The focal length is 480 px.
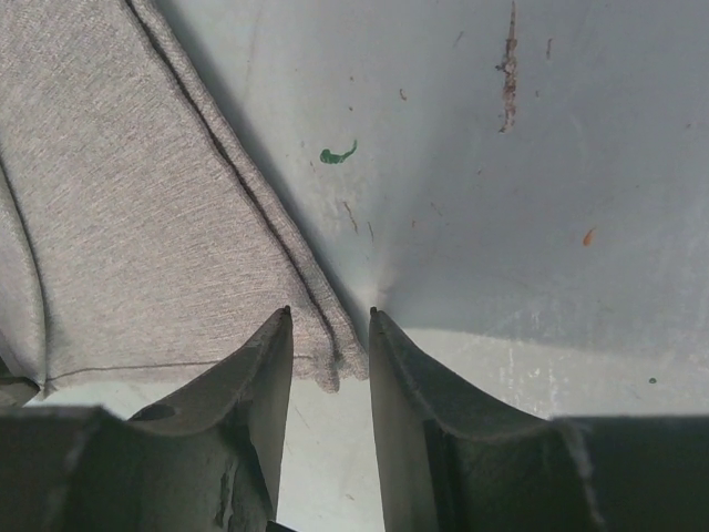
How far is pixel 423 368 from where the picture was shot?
0.097m

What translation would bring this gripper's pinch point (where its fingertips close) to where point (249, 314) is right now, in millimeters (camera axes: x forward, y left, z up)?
(30, 32, -1)

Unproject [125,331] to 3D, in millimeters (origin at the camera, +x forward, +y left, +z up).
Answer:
(230, 113, -32)

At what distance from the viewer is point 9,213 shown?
21.0cm

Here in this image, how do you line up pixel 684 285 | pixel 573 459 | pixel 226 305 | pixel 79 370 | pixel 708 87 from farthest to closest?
1. pixel 79 370
2. pixel 226 305
3. pixel 684 285
4. pixel 708 87
5. pixel 573 459

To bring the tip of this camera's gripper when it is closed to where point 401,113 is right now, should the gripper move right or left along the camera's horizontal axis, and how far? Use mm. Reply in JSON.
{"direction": "right", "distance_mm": 19}

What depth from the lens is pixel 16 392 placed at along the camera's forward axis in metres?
0.275

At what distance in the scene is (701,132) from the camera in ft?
0.293

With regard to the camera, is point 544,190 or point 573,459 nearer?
point 573,459

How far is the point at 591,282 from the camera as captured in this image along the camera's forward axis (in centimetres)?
11.6

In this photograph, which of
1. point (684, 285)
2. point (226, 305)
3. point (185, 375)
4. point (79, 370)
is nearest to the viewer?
point (684, 285)

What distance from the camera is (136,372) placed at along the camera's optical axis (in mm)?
246

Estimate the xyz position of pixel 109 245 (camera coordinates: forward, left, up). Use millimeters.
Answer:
(196, 104, 9)

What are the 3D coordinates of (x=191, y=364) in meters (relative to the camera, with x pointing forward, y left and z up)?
(0.219, 0.076, -0.046)

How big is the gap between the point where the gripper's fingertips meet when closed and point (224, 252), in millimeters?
46

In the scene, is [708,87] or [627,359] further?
[627,359]

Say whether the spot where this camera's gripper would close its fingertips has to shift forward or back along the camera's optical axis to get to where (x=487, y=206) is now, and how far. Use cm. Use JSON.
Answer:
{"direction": "back", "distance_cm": 3.3}

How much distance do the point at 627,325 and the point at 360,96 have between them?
85mm

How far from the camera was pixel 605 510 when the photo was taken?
0.099 feet

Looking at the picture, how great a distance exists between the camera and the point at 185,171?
151mm

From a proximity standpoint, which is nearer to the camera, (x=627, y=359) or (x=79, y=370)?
(x=627, y=359)

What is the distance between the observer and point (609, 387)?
0.131 metres

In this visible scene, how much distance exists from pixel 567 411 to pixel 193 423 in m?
0.116

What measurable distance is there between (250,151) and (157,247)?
70mm

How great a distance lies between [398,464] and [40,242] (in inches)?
8.28

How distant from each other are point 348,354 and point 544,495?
135 millimetres

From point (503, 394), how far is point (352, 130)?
0.092m
